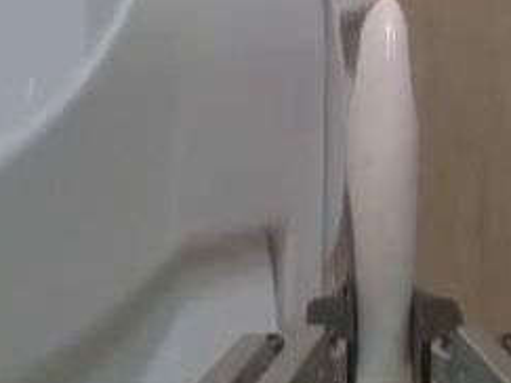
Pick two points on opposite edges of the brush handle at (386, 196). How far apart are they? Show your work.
Real span ~ 1.8 cm
Edge pixels: (350, 196), (417, 196)
Span in the image = 417 - 350 = 67 px
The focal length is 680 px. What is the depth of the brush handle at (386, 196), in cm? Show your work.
Distance = focal length * real span / span in the image = 680 * 1.8 / 67 = 18.3 cm
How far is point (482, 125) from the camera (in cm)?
63.4
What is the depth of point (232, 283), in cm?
32.2
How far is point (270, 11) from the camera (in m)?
0.322
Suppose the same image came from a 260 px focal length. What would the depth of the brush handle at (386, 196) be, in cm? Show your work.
Distance = focal length * real span / span in the image = 260 * 1.8 / 67 = 7.0 cm
